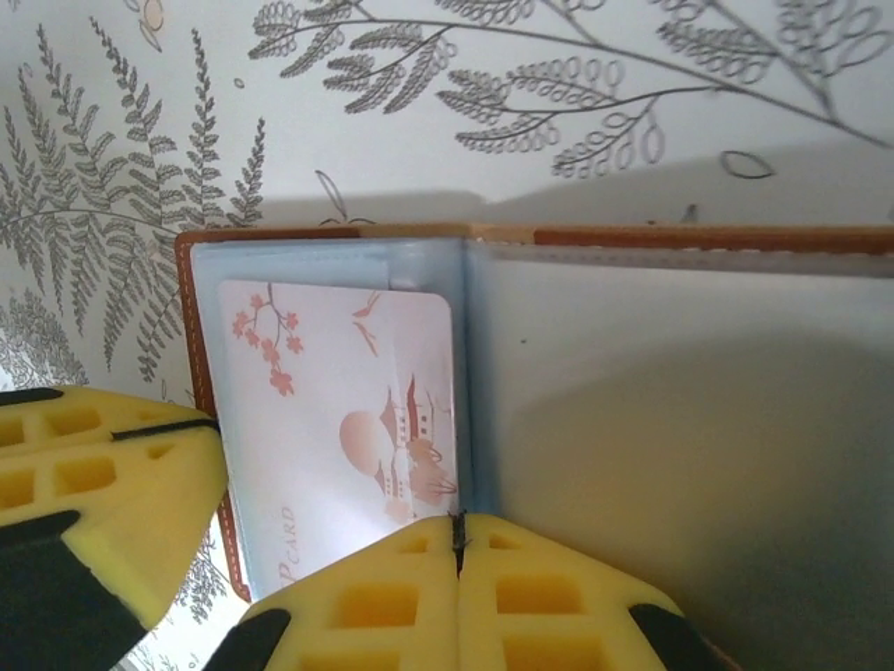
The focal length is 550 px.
Q: How do I get my jaws over to the large grey pocket leaf at pixel (671, 421)? Need all three directions.
A: It needs 3.3 centimetres to the right, 2.4 centimetres up and 0.1 centimetres forward.
